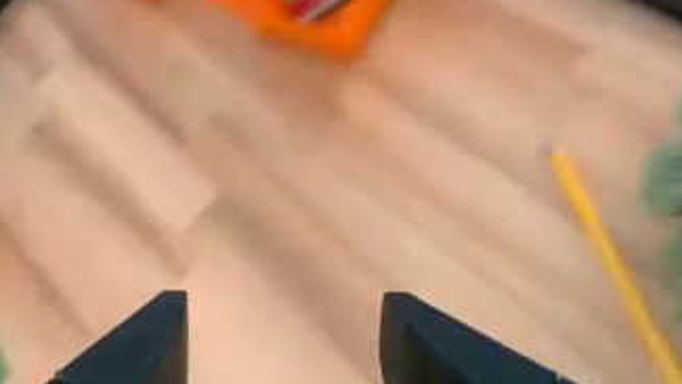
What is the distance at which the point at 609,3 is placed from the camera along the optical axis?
17.65 inches

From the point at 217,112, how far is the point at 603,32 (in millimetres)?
254

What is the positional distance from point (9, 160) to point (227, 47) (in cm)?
20.4

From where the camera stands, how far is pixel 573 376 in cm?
37.6

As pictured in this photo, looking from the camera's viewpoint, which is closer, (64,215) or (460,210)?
(460,210)

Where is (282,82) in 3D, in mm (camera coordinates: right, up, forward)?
(-43, 77, 485)

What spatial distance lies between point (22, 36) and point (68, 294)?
0.831 feet

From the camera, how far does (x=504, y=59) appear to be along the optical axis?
0.451 meters

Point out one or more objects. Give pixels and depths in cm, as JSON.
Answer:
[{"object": "yellow pencil", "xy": [630, 301], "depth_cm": 38.0}]

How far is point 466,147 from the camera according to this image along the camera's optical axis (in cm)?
43.6

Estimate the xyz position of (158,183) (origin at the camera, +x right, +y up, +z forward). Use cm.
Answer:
(-13.3, 0.6, 48.0)

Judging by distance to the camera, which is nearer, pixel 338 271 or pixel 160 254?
pixel 338 271

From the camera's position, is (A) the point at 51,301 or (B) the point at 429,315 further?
(A) the point at 51,301

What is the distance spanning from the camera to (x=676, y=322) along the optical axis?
375mm

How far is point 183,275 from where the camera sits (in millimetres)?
449

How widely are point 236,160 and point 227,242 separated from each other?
0.060 meters

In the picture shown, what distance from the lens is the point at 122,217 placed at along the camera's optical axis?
0.478 metres

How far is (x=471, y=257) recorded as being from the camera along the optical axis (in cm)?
41.1
